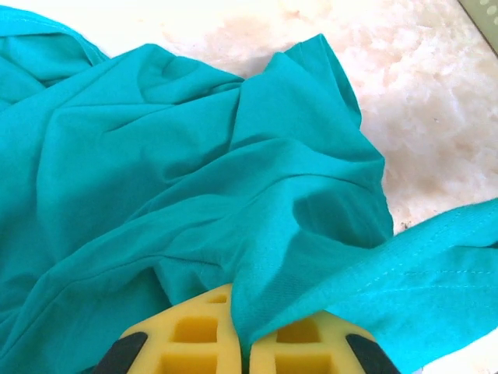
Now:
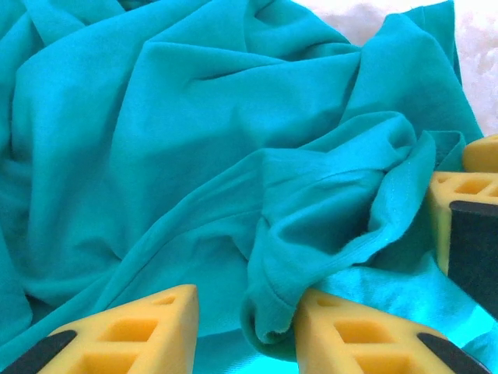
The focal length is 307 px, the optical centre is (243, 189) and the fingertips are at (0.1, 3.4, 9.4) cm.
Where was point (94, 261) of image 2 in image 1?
[25, 293]
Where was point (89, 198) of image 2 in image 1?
[23, 239]
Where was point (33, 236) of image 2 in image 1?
out of view
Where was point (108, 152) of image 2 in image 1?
[36, 199]
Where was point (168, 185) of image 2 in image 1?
[86, 221]
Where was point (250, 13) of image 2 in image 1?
[154, 72]
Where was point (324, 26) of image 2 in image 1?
[216, 72]
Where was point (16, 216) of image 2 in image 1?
out of view
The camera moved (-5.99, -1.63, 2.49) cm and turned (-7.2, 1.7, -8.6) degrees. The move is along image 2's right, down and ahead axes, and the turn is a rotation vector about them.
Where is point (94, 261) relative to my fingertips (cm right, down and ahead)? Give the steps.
Same point in image 1: (25, 293)
Lens distortion: small
Corrected for the turn = (25, 293) rotated by (7.2, -1.7, 8.6) degrees = (7, 220)
Shift in x = 7 - 94 = -87 px
Pixels from centre = 7 - 243 = -236 px
Depth = (focal length * move right - pixels from centre * move ahead) / shift = (307 * (-5.99) - (-236) * 2.49) / (-87) = (-1838.93 - (-587.64)) / (-87) = -1251.29 / (-87) = 14.4 cm
Right of the camera = (x - centre x) * depth / focal length = (94 - 243) * 14.4 / 307 = -7.0 cm
Down from the camera = (y - centre y) * depth / focal length = (261 - 189) * 14.4 / 307 = 3.4 cm
From the fingertips = (right, down, depth) - fingertips = (-7.0, 3.4, 14.4) - (0.1, 3.4, 9.4) = (-7.1, 0.0, 5.0) cm
Between the fingers? no
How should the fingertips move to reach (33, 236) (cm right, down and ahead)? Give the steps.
Same point in image 1: out of view, so can't triangulate
Depth: about 13.1 cm
Right of the camera = (x - centre x) * depth / focal length = (33 - 243) * 13.1 / 307 = -9.0 cm
Down from the camera = (y - centre y) * depth / focal length = (236 - 189) * 13.1 / 307 = 2.0 cm
From the fingertips = (right, down, depth) - fingertips = (-9.0, 2.0, 13.1) - (0.1, 3.4, 9.4) = (-9.1, -1.4, 3.7) cm
Between the fingers? no
